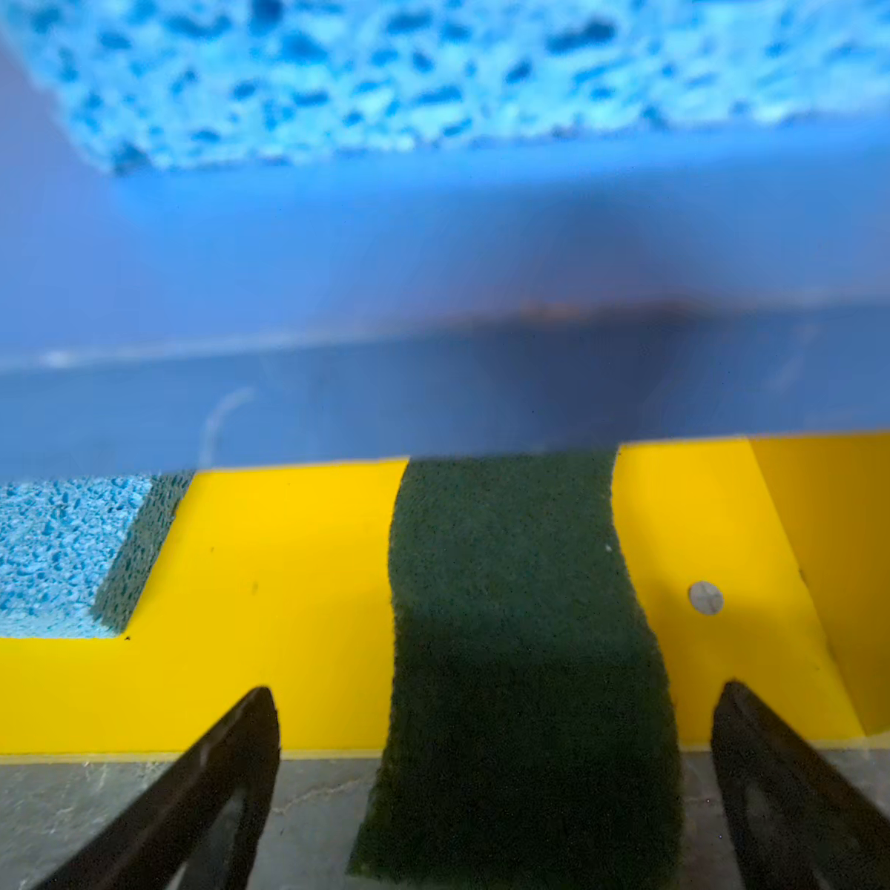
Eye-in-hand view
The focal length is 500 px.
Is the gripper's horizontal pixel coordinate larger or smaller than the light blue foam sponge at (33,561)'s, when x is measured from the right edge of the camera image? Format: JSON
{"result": "smaller"}

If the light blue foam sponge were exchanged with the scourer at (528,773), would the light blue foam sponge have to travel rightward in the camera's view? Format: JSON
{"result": "yes"}

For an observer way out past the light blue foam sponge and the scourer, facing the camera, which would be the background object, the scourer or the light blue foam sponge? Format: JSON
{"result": "the scourer"}

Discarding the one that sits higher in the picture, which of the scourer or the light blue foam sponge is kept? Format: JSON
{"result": "the scourer"}

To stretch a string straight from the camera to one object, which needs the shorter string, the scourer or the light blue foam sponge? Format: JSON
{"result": "the scourer"}

